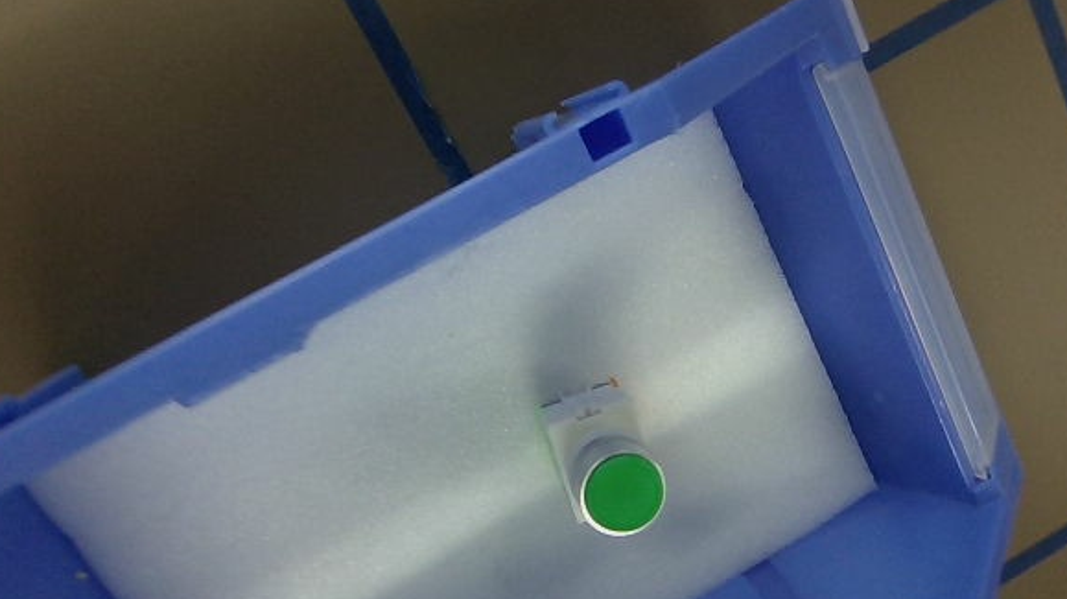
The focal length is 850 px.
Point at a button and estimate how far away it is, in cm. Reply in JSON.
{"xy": [620, 489], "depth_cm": 30.3}
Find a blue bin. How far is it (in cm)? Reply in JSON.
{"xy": [841, 223], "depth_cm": 28.5}
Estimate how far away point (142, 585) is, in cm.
31.6
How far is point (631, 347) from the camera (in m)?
0.334
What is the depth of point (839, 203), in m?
0.280
